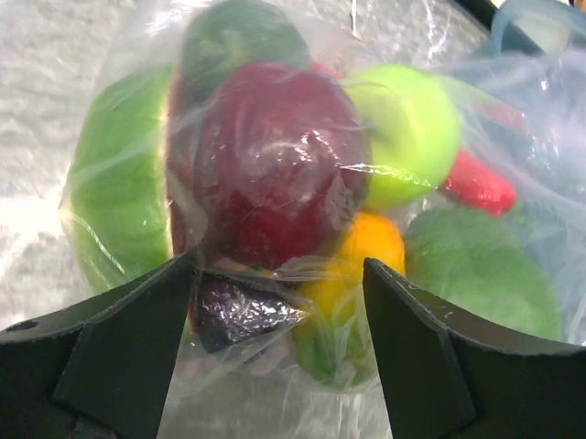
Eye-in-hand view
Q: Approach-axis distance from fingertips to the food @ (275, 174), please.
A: 0.018m.
